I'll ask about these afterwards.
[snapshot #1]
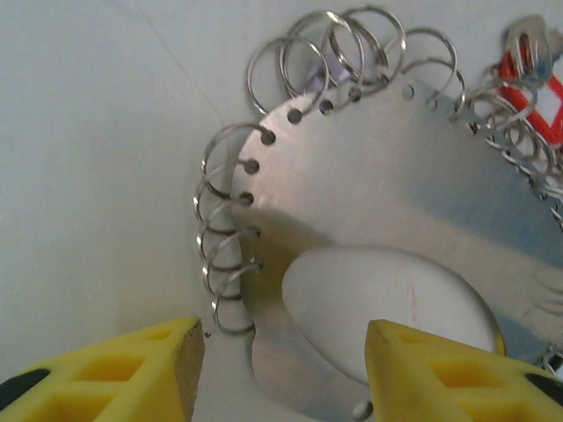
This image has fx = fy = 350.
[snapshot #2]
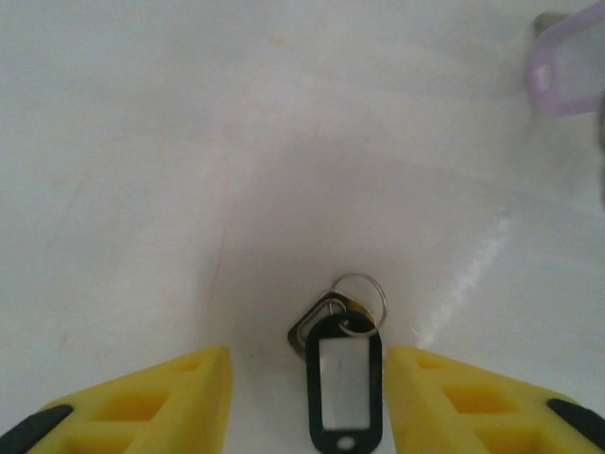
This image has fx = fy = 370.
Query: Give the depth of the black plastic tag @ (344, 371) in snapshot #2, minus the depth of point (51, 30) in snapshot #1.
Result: 0.032 meters
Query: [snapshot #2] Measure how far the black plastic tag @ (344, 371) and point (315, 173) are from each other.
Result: 0.060 meters
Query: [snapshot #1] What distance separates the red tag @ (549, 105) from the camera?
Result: 0.141 meters
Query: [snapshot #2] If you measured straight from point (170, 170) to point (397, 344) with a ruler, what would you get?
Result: 0.083 meters
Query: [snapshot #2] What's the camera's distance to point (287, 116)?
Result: 0.102 meters
